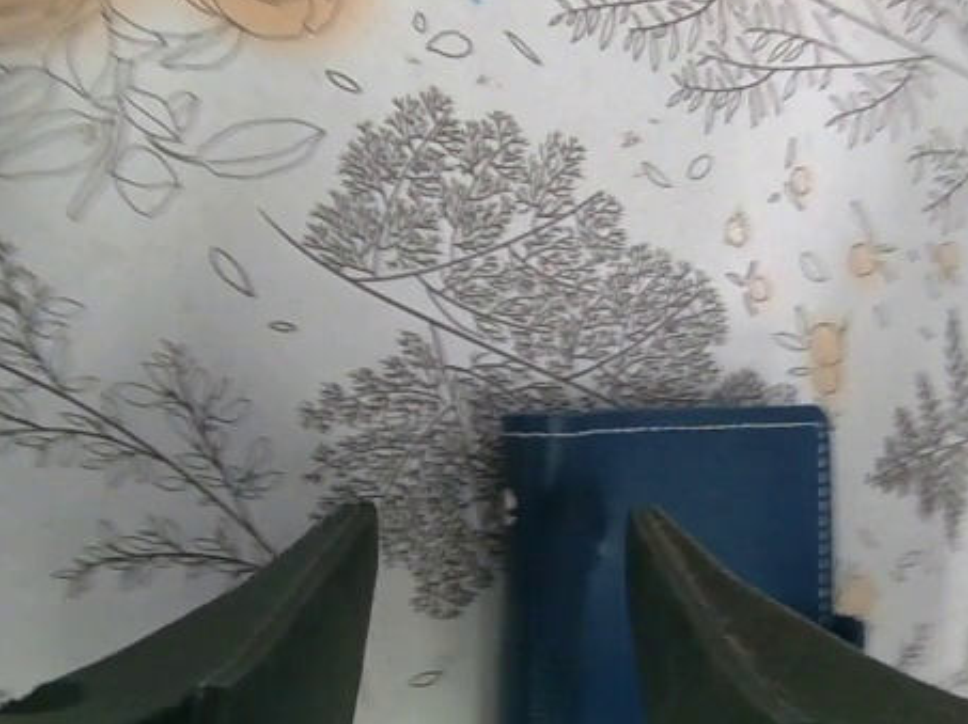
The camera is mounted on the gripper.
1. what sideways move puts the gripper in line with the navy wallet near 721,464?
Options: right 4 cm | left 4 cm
right 4 cm
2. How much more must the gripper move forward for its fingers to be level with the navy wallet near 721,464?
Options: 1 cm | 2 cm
2 cm
